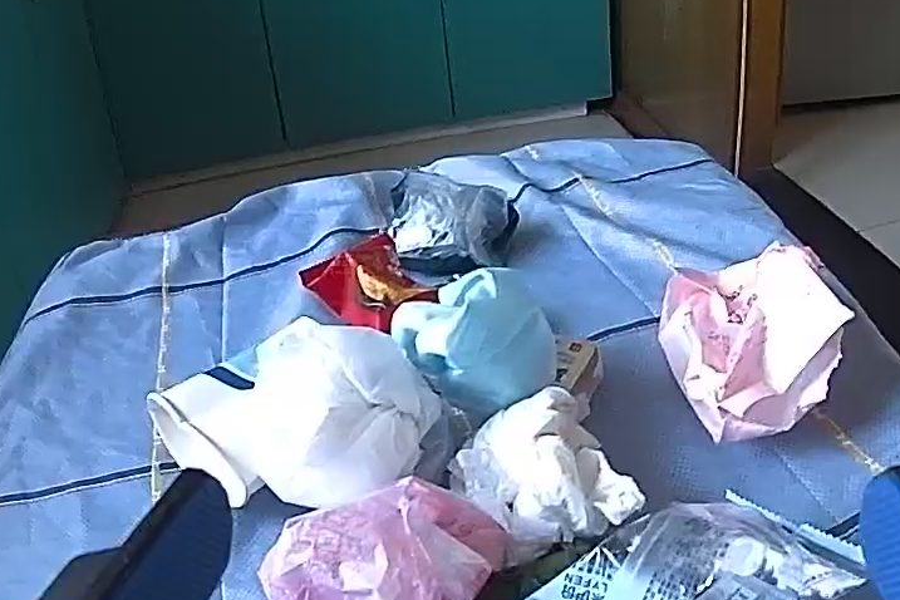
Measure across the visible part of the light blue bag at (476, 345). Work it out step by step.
True size ~ 5.8 cm
Edge pixels: (423, 376), (543, 308)
Size in pixels = sqrt((543 - 423)**2 + (376 - 308)**2) = 138 px
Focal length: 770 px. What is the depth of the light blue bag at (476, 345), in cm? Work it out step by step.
Depth = focal length * true size / size in pixels = 770 * 5.8 / 138 = 32.4 cm
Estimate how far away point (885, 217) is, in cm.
155.2
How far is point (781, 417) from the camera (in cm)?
31.9
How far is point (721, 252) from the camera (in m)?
0.490
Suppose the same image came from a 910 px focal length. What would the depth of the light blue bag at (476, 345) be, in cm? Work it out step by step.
Depth = focal length * true size / size in pixels = 910 * 5.8 / 138 = 38.2 cm
